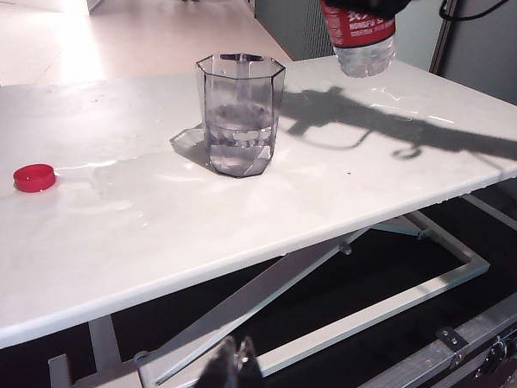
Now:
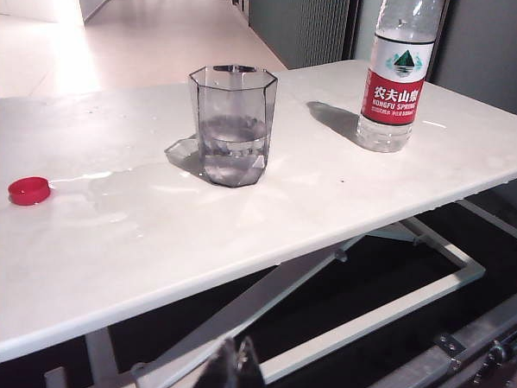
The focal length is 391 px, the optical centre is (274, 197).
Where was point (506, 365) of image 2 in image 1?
[508, 361]
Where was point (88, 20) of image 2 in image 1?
[93, 9]
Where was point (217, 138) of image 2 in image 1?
[223, 127]
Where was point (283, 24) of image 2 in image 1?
[289, 16]
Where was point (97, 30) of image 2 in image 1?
[102, 20]
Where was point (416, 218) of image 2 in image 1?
[421, 212]
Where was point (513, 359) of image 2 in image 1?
[515, 355]
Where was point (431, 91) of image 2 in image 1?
[438, 83]
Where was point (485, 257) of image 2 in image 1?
[490, 252]
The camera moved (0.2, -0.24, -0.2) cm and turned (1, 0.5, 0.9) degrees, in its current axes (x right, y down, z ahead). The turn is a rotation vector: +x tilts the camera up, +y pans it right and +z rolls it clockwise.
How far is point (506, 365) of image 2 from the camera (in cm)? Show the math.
Match in image 1: (508, 361)
Lens distortion: small
With the camera's turn undone = (508, 361) rotated by (-1, -0.5, -0.9) degrees = (508, 365)
Parallax in x = 508 - 506 = 2 px, too small to triangulate
Depth by eye: about 61.2 cm
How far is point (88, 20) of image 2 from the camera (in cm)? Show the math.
Match in image 1: (93, 9)
Lens distortion: small
With the camera's turn undone = (93, 9) rotated by (-1, -0.5, -0.9) degrees = (87, 19)
Parallax in x = 87 - 88 = -1 px, too small to triangulate
Depth by eye: about 456.9 cm
